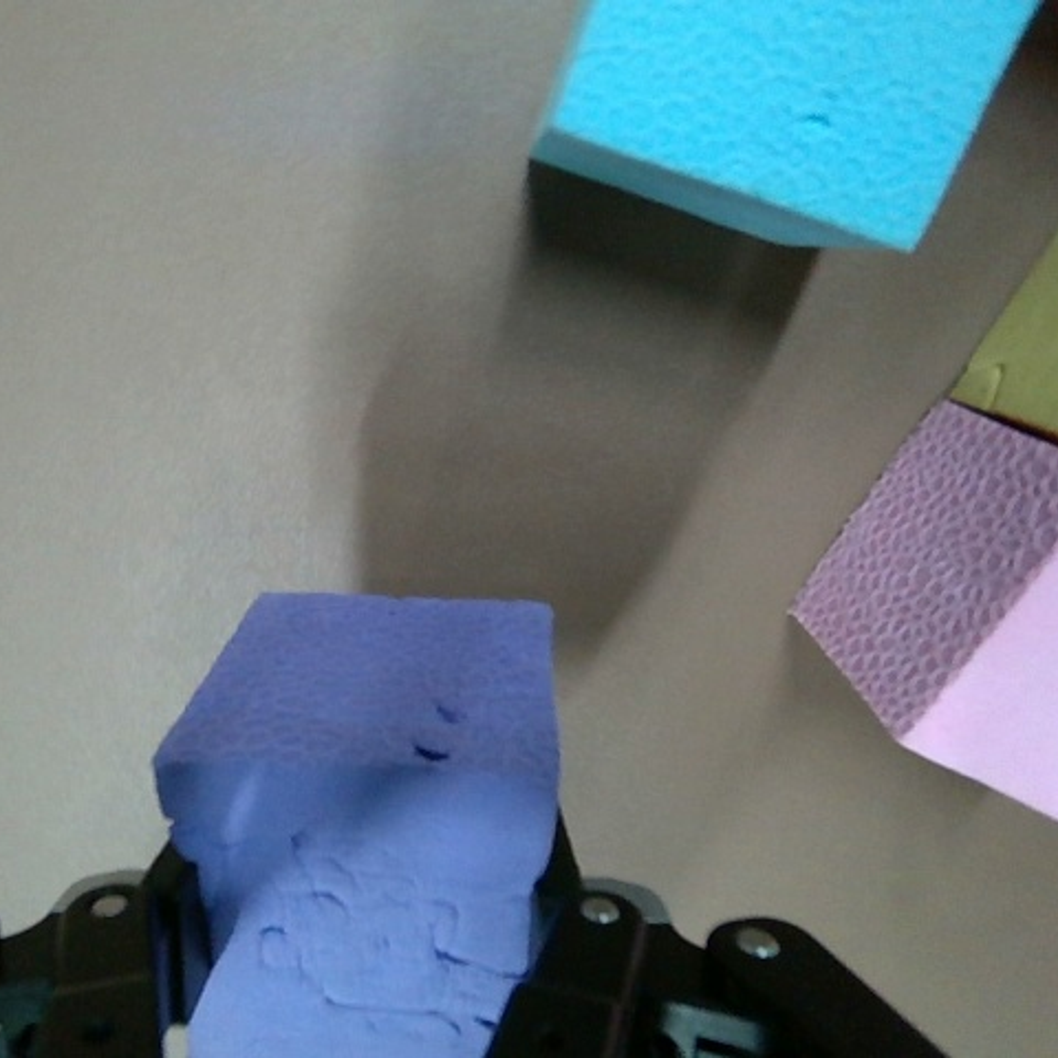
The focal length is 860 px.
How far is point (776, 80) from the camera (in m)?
0.12
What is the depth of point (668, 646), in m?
0.22
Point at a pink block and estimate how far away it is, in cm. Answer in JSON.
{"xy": [968, 596], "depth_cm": 16.1}
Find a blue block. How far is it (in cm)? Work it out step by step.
Location: (803, 122)
Endpoints: (543, 124), (975, 124)
Size in pixels = 975 - 543 = 432 px
Physical size: about 6.1 cm
Distance from the camera = focal length * physical size / size in pixels = 860 * 6.1 / 432 = 12.1 cm
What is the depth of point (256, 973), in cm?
13.1
